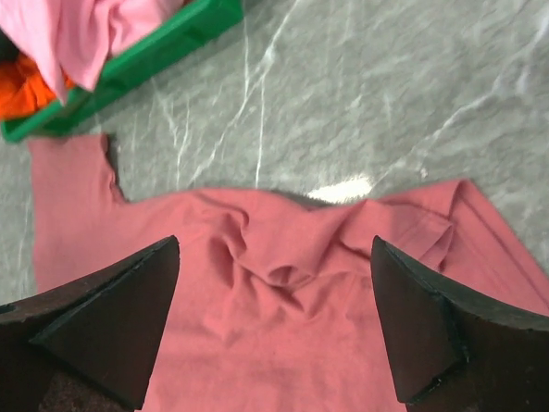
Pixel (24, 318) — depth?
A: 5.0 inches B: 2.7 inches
B: 2.7 inches
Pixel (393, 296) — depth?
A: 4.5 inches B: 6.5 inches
A: 4.5 inches
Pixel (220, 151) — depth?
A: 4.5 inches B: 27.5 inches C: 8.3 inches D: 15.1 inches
D: 15.1 inches
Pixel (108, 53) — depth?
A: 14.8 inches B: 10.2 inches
A: 14.8 inches
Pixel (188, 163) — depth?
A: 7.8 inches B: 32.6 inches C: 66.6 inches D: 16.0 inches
D: 16.0 inches
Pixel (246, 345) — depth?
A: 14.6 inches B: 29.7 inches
A: 14.6 inches
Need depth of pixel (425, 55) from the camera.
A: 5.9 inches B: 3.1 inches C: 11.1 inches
C: 11.1 inches
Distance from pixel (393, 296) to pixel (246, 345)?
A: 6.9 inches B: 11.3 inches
B: 11.3 inches
